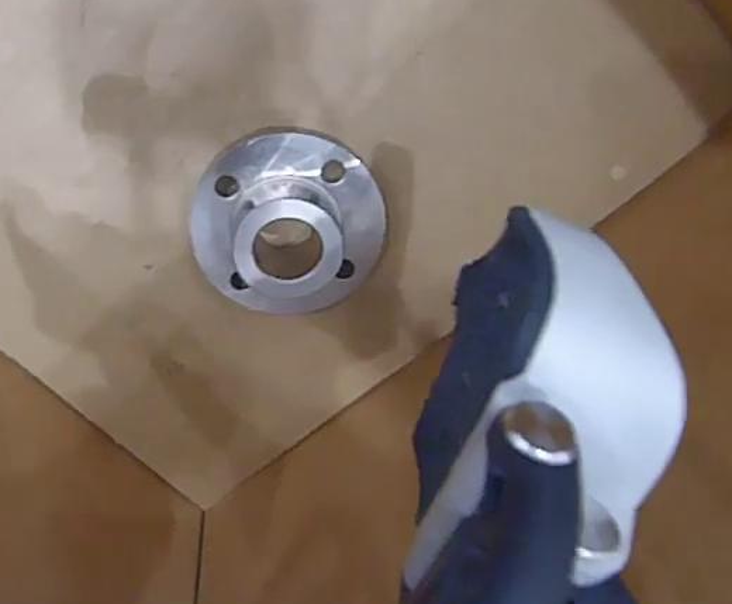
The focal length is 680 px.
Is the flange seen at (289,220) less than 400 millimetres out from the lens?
Yes

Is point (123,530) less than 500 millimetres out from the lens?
Yes

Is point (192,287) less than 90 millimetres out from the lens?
No

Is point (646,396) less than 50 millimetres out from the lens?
No

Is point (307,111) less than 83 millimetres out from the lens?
No

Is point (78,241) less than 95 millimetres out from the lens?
No

